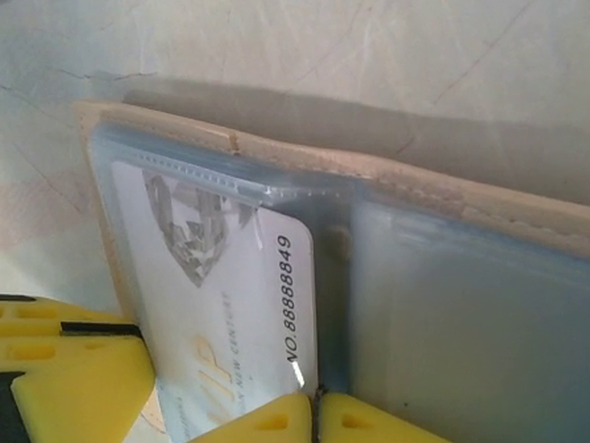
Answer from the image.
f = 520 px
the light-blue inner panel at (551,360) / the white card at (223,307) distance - 6.3 cm
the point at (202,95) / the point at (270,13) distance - 2.5 cm
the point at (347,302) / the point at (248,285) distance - 2.0 cm
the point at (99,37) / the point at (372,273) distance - 8.8 cm
